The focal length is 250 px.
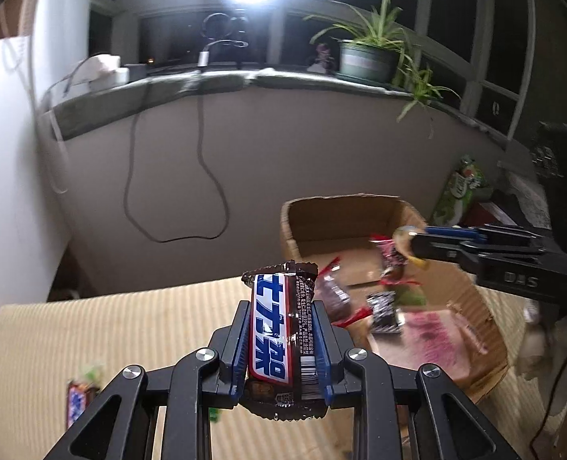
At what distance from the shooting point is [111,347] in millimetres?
176

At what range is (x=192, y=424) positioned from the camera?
46mm

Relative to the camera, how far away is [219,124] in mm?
438

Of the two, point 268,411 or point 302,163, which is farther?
point 302,163

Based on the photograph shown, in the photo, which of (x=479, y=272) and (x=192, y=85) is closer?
(x=479, y=272)

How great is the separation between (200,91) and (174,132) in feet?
0.304

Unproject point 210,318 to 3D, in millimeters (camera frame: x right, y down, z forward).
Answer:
(-72, 87, 223)

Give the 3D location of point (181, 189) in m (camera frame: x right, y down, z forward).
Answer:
(-0.216, -0.089, 0.489)

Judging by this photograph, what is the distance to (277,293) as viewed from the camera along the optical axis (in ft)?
0.369

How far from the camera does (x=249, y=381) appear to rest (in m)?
0.084

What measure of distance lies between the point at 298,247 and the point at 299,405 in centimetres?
23.1

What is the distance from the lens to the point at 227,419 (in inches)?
5.90

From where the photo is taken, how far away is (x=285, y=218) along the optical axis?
252 millimetres

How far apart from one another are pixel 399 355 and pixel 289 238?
0.473 feet

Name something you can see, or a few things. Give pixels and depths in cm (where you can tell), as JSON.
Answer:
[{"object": "striped cushion", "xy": [126, 323], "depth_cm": 20.1}, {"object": "box", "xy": [491, 327]}]

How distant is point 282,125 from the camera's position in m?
0.481

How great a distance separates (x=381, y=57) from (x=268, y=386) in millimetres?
662

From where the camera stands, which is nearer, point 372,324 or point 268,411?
point 268,411
